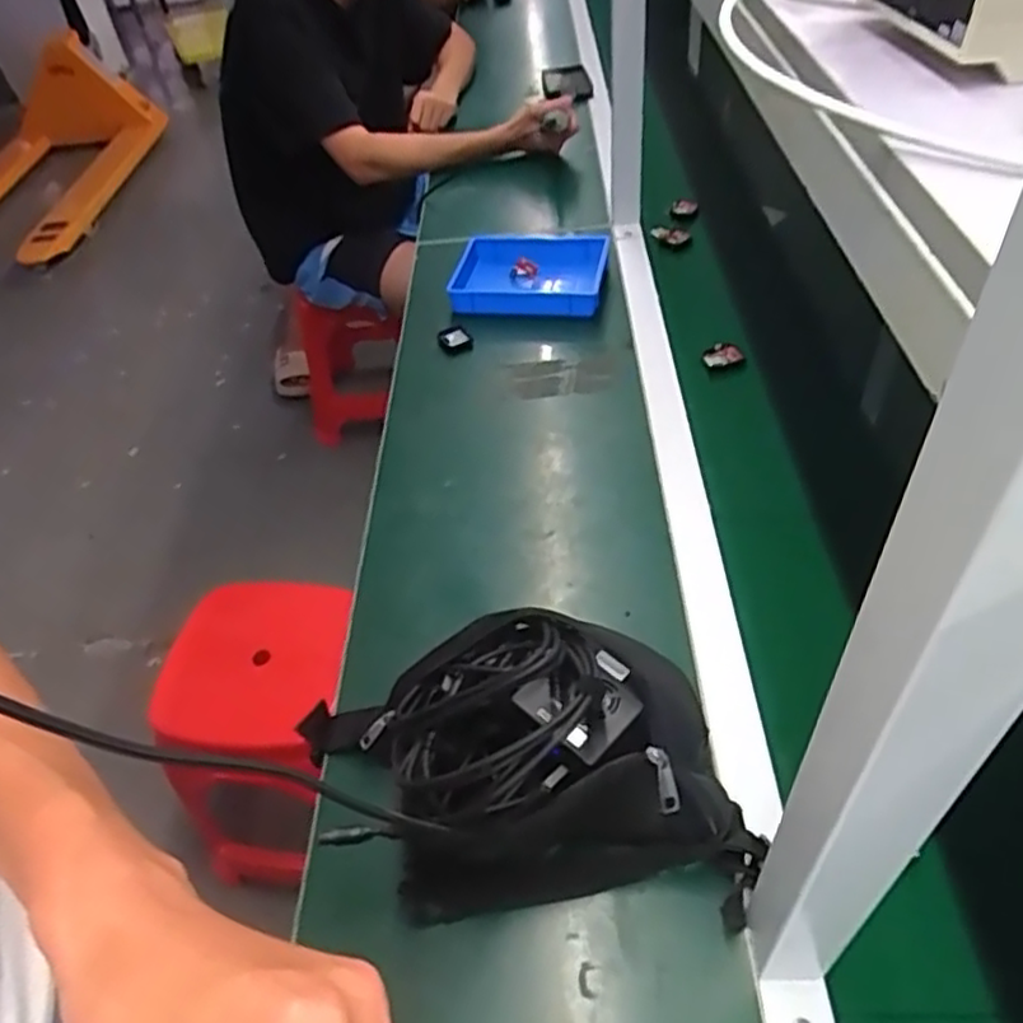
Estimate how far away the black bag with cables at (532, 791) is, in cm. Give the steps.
Opposite edges: (301, 735), (707, 735)
Physical size ≈ 27.7 cm
Apparent size = 707 - 301 = 406 px
Focal length ≈ 780 px
Distance from the camera = focal length * physical size / apparent size = 780 * 27.7 / 406 = 53.2 cm
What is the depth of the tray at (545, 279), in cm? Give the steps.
Opposite edges: (450, 276), (605, 275)
Physical size ≈ 21.0 cm
Apparent size = sqrt((605 - 450)^2 + (276 - 275)^2) = 155 px
Distance from the camera = focal length * physical size / apparent size = 780 * 21.0 / 155 = 105.7 cm
